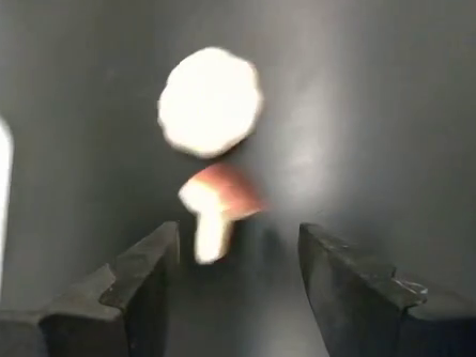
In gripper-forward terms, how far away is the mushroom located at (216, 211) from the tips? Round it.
2 centimeters.

